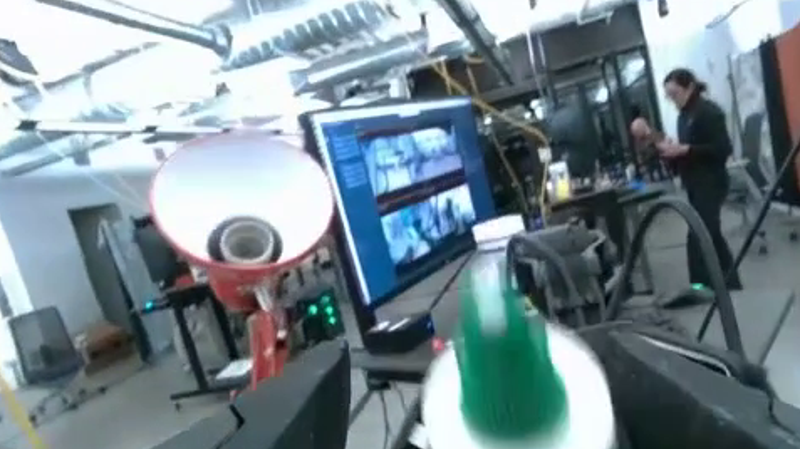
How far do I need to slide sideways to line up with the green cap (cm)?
Right by 0.5 centimetres.
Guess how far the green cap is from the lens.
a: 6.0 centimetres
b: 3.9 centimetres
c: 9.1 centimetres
c
